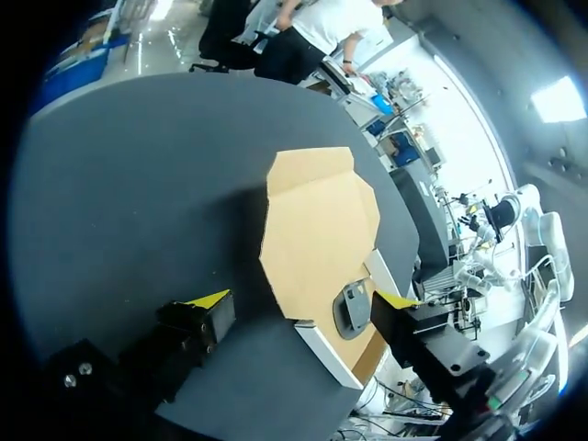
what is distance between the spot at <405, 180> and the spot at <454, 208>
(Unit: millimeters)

3366 millimeters

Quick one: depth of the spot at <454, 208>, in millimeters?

I'd estimate 3163 millimeters.

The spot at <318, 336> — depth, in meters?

Around 0.198 meters.

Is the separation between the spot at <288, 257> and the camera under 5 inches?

No.

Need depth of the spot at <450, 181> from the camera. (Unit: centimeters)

330.9 centimeters from the camera.

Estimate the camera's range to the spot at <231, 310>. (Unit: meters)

It's roughly 0.100 meters from the lens.

